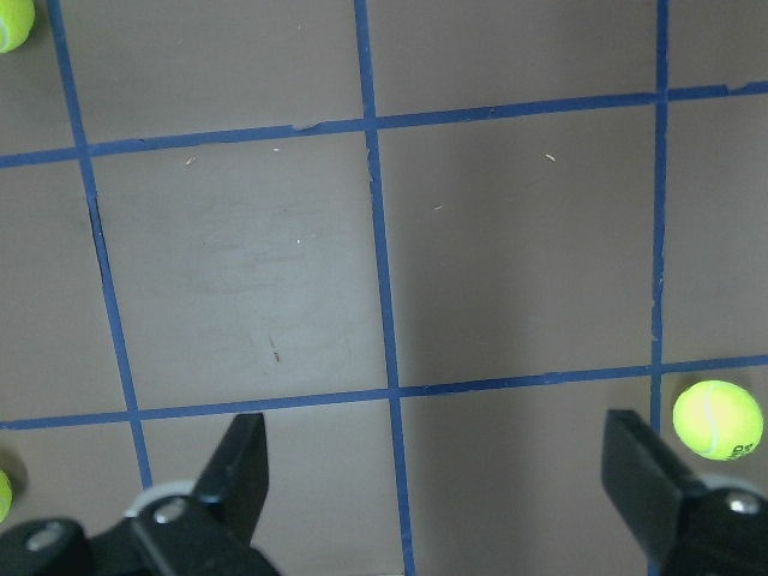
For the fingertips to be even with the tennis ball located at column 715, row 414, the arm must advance 0.289 m.
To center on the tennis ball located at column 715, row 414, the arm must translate right.
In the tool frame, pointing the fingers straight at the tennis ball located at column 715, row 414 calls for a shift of 0.248 m to the right and 0.128 m down.
